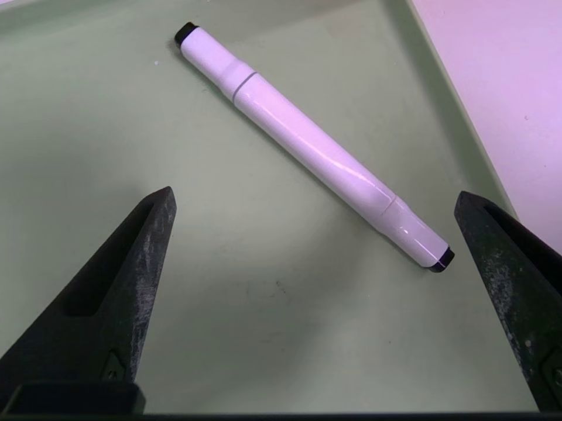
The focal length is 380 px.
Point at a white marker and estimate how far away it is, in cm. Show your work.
Pixel: (309, 142)
Opposite edges: (179, 30), (446, 266)
Size in pixels = sqrt((446 - 179)^2 + (266 - 30)^2) = 356 px
Actual size: about 15.0 cm
Depth = focal length * actual size / size in pixels = 380 * 15.0 / 356 = 16.0 cm
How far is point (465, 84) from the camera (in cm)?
18.8
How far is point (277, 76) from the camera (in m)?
0.176
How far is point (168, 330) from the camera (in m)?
0.155
